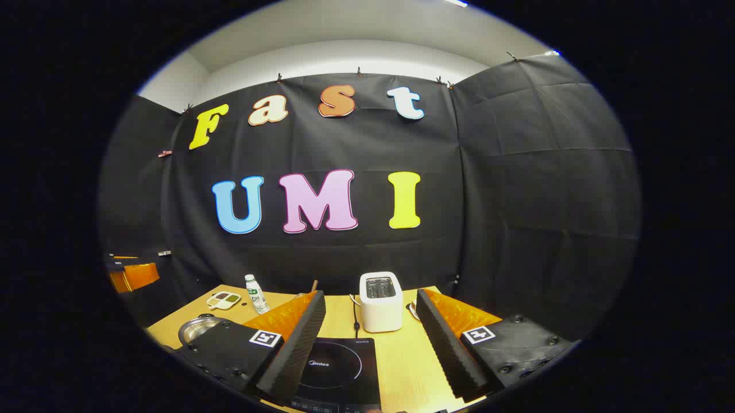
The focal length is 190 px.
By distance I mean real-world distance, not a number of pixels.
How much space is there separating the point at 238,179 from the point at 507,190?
1.39 metres

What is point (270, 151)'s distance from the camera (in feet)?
2.75

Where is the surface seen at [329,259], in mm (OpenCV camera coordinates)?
(-197, 280, 901)

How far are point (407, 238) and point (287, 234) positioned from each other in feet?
2.04

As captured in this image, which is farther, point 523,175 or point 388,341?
point 523,175

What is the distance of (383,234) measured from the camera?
3.048ft

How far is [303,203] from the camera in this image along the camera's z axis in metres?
0.88

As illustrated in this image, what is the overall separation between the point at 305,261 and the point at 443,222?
78.0 centimetres

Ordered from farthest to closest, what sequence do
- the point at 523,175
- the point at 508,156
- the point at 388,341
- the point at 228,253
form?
the point at 228,253, the point at 508,156, the point at 523,175, the point at 388,341

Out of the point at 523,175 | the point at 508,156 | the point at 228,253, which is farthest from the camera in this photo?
the point at 228,253

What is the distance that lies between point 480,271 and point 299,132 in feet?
4.31

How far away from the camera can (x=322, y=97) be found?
87.1 cm

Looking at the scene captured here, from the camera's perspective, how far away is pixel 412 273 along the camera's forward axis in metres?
0.95

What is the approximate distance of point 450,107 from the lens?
3.299 ft

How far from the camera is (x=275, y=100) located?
0.82m

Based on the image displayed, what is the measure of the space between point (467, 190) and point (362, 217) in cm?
63.6

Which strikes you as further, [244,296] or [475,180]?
[475,180]

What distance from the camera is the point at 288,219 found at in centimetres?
86.4

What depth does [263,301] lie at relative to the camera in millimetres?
570

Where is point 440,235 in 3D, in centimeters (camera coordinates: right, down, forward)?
(40.5, 15.3, 97.2)

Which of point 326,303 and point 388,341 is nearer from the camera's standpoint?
point 388,341

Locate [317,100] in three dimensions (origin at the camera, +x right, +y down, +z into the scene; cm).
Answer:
(-30.0, -73.6, 86.8)

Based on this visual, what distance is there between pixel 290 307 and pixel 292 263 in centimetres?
87.8
